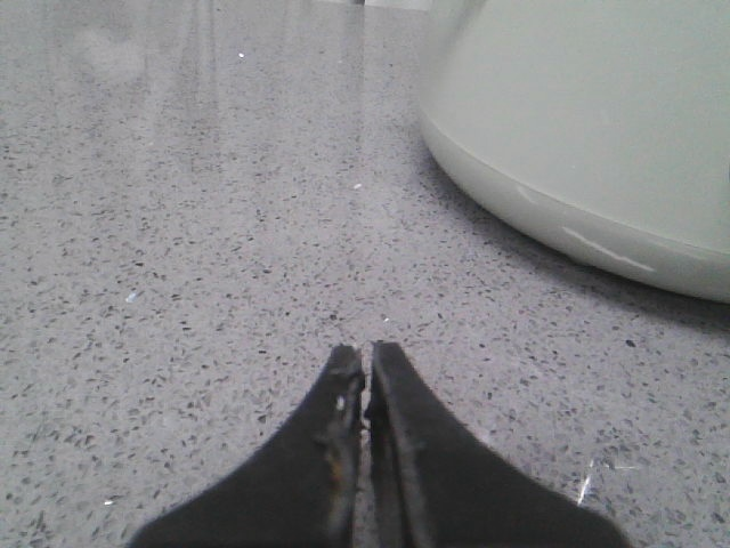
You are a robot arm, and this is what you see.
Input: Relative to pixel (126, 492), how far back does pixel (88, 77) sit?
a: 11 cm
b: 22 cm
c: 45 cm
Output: b: 22 cm
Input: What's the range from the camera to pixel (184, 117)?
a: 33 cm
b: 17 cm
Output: a: 33 cm
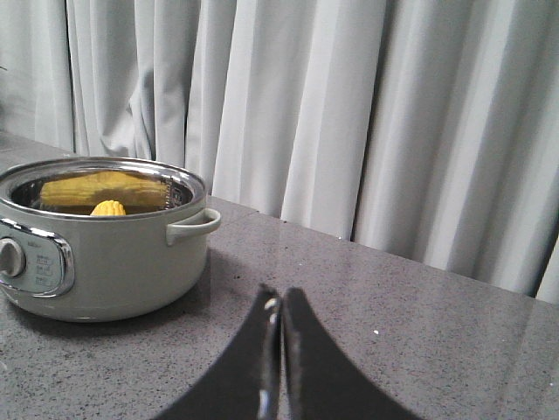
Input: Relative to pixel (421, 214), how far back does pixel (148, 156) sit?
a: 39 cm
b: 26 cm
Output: b: 26 cm
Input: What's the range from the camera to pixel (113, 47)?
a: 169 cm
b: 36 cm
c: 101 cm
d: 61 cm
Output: c: 101 cm
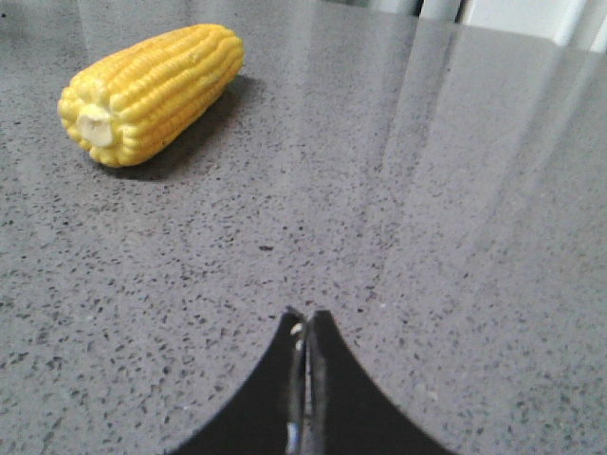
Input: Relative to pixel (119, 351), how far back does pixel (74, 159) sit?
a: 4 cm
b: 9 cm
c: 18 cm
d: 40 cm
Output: b: 9 cm
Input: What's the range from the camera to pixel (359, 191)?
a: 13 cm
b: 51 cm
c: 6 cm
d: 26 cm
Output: d: 26 cm
